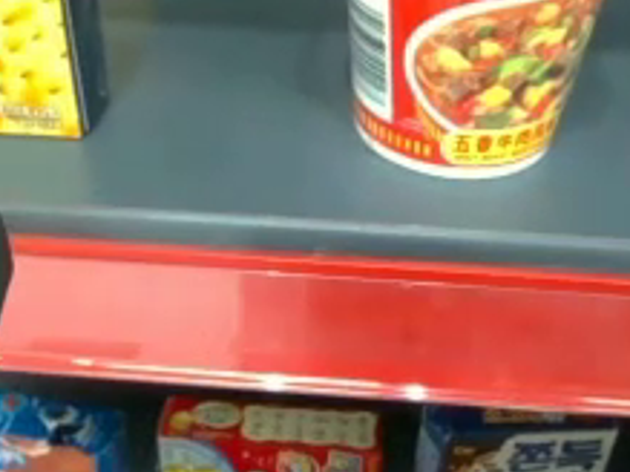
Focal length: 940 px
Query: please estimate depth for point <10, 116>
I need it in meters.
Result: About 0.296m from the camera.
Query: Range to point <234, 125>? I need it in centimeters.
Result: 30.6cm or so.
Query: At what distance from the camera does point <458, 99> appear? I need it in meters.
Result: That's 0.269m.
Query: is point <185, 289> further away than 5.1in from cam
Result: yes
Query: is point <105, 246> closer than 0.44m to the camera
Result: yes
